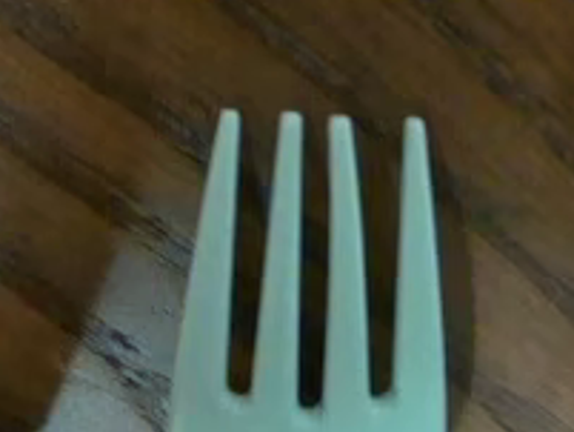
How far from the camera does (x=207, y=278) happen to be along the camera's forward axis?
0.084 metres

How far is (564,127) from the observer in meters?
0.080

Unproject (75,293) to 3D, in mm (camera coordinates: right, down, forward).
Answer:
(-20, 7, 89)

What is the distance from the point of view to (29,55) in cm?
7.7

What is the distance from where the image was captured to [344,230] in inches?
3.29

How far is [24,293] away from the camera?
3.52 inches

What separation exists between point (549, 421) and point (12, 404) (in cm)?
5.5

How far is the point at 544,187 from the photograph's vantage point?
8.4cm

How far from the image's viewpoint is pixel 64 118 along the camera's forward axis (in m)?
0.080

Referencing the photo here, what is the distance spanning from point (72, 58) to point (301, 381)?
1.43 inches

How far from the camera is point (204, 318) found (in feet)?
0.280

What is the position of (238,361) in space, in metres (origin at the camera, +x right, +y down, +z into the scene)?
(-0.004, 0.014, 0.089)

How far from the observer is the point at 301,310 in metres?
0.088

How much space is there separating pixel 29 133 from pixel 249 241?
21mm

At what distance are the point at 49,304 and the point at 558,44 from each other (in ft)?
0.172

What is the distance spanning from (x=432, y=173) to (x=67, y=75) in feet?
0.107

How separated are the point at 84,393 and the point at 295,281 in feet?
0.087

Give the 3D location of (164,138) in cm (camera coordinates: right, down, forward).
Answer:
(-1.1, -0.7, 8.1)
